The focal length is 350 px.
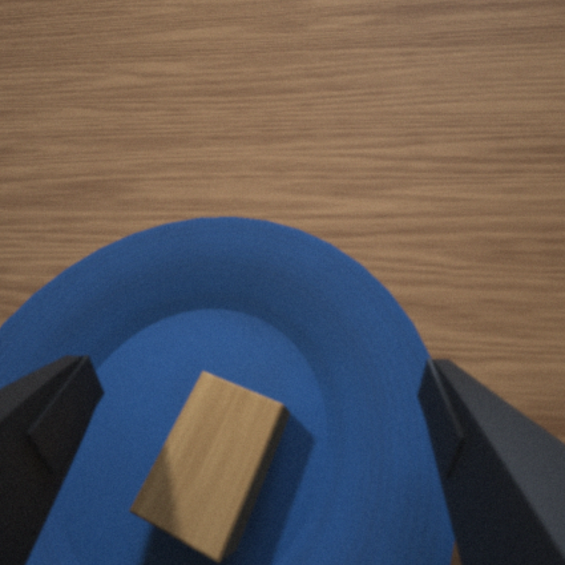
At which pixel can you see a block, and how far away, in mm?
(213, 467), 86 mm

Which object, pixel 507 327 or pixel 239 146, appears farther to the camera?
pixel 239 146

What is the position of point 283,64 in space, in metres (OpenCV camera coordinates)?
(0.001, -0.121, 0.196)

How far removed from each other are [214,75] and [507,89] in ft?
0.498

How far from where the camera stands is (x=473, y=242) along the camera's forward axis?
126mm

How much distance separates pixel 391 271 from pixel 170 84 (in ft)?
0.544

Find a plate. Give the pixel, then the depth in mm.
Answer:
(323, 492), 92 mm

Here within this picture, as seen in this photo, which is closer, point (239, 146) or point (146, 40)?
point (239, 146)

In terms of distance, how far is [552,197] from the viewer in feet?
0.427

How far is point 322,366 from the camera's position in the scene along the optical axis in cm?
10.7

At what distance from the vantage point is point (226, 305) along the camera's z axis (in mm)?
123

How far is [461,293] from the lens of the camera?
4.62 inches

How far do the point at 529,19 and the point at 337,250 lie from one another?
19.3cm

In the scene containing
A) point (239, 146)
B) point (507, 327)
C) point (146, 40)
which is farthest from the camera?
point (146, 40)

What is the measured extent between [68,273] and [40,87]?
0.521 feet

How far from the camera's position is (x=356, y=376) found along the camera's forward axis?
10.0 cm

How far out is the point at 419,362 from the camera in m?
0.094

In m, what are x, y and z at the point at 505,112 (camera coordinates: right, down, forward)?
(0.103, -0.078, 0.155)

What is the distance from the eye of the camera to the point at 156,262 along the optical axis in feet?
0.419
